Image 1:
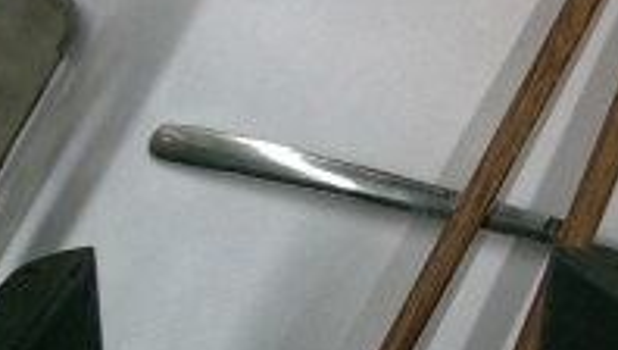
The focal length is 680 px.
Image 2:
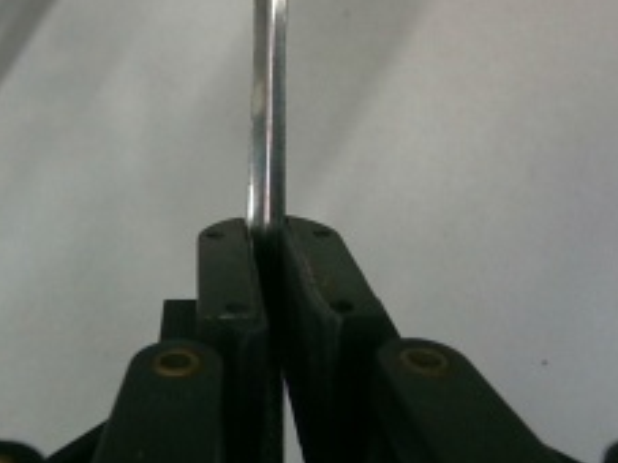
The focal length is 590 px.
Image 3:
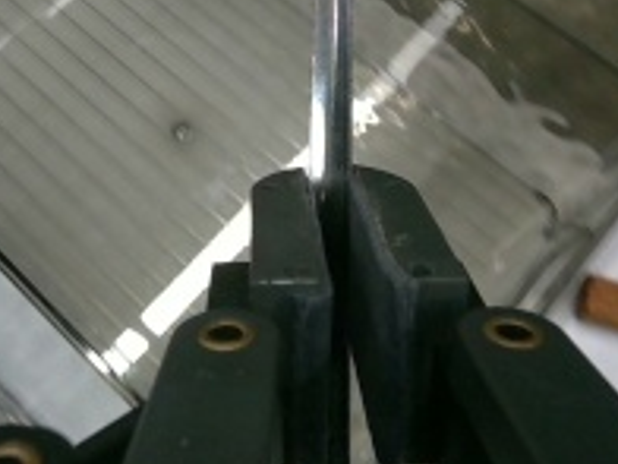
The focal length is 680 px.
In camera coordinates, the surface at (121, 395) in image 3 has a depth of 22.9cm.
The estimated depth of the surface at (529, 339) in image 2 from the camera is 16.4cm.
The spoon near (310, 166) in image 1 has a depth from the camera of 15.7cm.
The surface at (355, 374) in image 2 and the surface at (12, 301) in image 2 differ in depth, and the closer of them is the surface at (355, 374) in image 2.
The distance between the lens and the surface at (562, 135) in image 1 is 15.8cm.
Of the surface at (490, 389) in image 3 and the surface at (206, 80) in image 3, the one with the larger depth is the surface at (206, 80) in image 3.
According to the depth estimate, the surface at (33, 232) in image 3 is 24.2cm from the camera.
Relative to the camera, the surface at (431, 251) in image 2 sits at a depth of 16.3cm.
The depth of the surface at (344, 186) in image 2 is 16.1cm.
